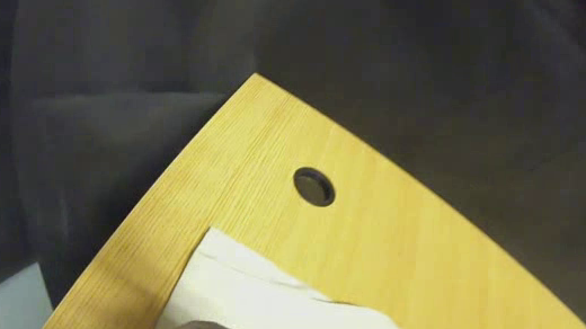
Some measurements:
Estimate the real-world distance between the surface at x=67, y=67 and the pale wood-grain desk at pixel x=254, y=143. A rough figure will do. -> 0.25m
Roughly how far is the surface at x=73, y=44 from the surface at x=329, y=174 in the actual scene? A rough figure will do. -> 0.35m
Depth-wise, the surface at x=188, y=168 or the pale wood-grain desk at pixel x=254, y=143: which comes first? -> the surface at x=188, y=168
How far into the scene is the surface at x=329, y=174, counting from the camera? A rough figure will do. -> 0.44m
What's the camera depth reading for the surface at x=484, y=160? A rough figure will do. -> 0.45m
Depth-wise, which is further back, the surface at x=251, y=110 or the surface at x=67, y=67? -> the surface at x=251, y=110
